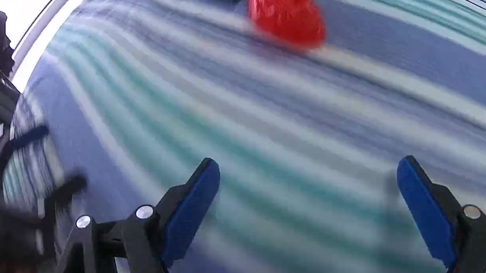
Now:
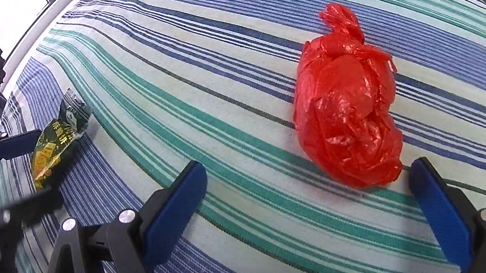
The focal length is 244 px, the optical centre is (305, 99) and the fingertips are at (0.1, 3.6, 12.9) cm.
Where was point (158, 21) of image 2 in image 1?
[176, 26]
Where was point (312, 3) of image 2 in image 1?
[336, 14]
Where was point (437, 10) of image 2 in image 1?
[460, 23]
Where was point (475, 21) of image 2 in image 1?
out of view
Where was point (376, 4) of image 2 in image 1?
[401, 17]
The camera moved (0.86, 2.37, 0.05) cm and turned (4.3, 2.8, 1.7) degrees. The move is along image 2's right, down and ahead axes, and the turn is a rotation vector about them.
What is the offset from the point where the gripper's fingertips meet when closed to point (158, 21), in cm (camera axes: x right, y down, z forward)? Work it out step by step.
In image 1: (176, 26)
Lens distortion: too large to triangulate
Estimated depth ≈ 19.0 cm
Right of the camera ≈ -13.8 cm
Down from the camera ≈ -7.3 cm
Offset = (right, down, depth) - fingertips = (-13.8, -7.3, 19.0) - (0.1, 3.6, 12.9) = (-13.9, -10.9, 6.1) cm
Is that point where the fingertips would close? no
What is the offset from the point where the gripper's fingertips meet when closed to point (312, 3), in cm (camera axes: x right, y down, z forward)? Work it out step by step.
In image 1: (336, 14)
Lens distortion: small
Corrected for the turn = (336, 14) rotated by (-4.3, -2.8, -1.7) degrees = (321, 34)
Parallax in y = 34 - 3 = 31 px
Pixels from centre = 34 - 99 = -65 px
Depth = (focal length · move down - pixels from centre · move ahead) / parallax = (244 · 2.37 - (-65) · 0.05) / 31 = (578.28 - (-3.25)) / 31 = 581.53 / 31 = 18.8 cm
Right of the camera ≈ 0.5 cm
Down from the camera ≈ -7.8 cm
Offset = (right, down, depth) - fingertips = (0.5, -7.8, 18.8) - (0.1, 3.6, 12.9) = (0.4, -11.4, 5.9) cm
Is that point where the fingertips would close? no
